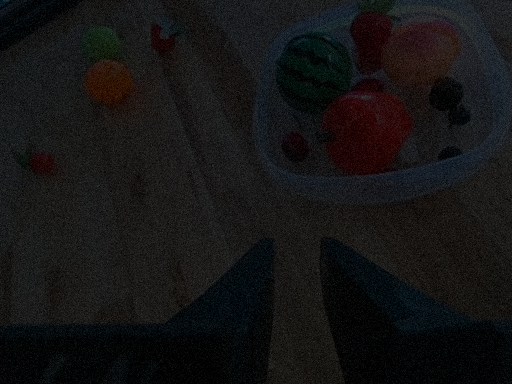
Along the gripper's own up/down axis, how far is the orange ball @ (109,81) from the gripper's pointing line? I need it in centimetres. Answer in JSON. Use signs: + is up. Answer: {"up_cm": 3.7}
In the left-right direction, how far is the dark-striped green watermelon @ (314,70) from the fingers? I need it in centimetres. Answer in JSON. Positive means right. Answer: {"right_cm": 2.6}
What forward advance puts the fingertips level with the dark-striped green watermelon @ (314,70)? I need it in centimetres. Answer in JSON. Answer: {"value_cm": 19.4}
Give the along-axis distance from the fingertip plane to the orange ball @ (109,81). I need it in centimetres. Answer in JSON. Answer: {"value_cm": 33.9}
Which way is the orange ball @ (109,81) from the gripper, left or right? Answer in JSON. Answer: {"value": "left"}
